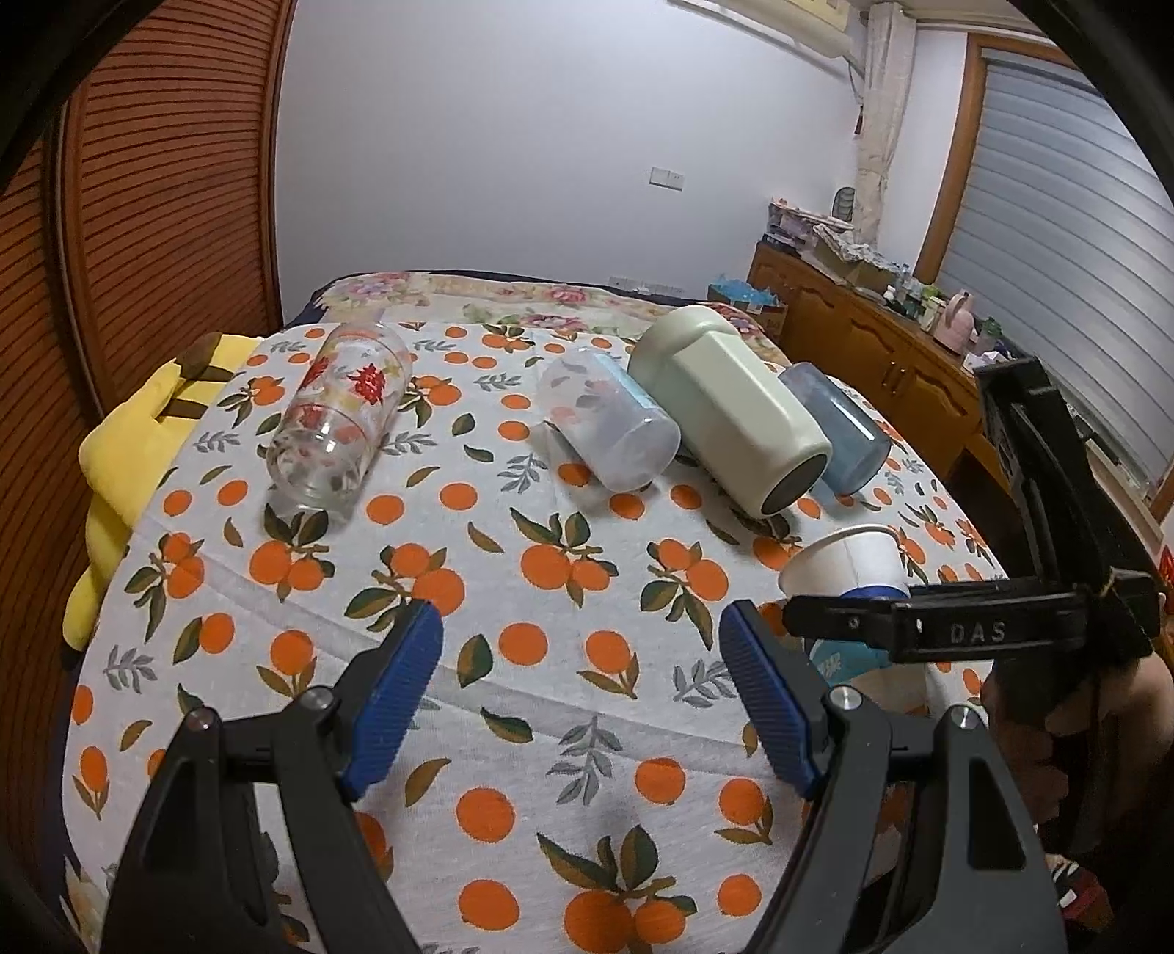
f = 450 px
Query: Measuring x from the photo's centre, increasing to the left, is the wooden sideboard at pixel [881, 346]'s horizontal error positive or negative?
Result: Negative.
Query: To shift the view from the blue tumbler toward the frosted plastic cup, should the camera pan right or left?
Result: Left.
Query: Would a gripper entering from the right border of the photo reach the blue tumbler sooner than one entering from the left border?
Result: Yes.
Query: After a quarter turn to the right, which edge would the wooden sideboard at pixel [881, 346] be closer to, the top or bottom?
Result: Bottom.
